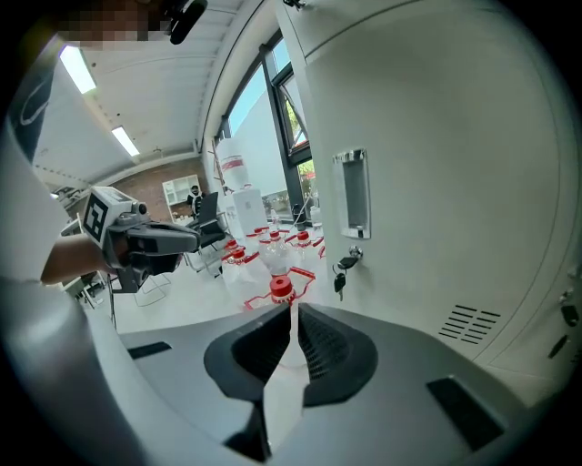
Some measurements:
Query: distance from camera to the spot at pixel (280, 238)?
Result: It's about 95.4cm away.
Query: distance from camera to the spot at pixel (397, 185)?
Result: It's about 12.3cm away.
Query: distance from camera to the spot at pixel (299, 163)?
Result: It's about 122.7cm away.
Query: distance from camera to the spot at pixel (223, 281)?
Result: It's about 147.1cm away.
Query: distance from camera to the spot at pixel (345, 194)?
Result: It's about 18.0cm away.
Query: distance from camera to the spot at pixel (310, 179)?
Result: It's about 136.2cm away.
